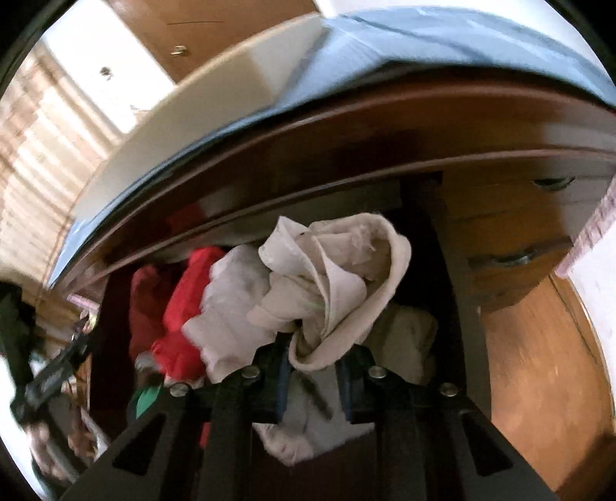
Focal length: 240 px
Figure out the depth difference between the spot at [297, 324] and the closer spot at [274, 416]
(in millimeters)
43

what is distance of the spot at [308, 356] to the camera
(in millimeters)
89

Which object has the greater depth, the spot at [295, 257] or the spot at [124, 183]?
spot at [124, 183]

